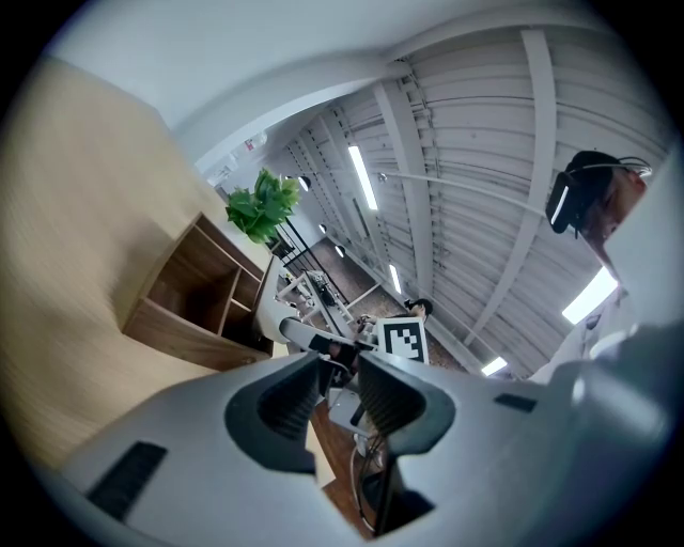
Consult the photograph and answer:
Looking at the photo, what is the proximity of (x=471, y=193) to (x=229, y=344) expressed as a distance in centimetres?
261.1

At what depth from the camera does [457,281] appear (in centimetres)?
289.9

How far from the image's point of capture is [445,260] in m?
2.920

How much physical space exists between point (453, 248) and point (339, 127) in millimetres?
3181

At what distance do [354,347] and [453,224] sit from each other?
9.431ft

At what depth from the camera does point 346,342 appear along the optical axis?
0.652ft

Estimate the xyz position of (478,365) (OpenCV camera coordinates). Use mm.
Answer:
(3279, 2194, 2861)

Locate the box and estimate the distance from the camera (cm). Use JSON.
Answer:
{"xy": [198, 294], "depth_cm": 24.2}

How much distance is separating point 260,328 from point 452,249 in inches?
127.11

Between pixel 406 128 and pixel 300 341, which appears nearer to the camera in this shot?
pixel 300 341

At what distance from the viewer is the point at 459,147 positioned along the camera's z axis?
1358mm

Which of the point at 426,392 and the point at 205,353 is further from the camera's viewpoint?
the point at 205,353

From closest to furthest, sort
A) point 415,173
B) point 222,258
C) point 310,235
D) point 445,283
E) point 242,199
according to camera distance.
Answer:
point 222,258 < point 242,199 < point 415,173 < point 445,283 < point 310,235

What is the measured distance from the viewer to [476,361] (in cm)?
294.1

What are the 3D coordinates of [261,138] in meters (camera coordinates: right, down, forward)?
(-0.868, -1.490, 1.355)

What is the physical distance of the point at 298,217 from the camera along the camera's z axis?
4145 mm

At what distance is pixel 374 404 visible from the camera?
8.8 centimetres

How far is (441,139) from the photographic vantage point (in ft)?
4.763
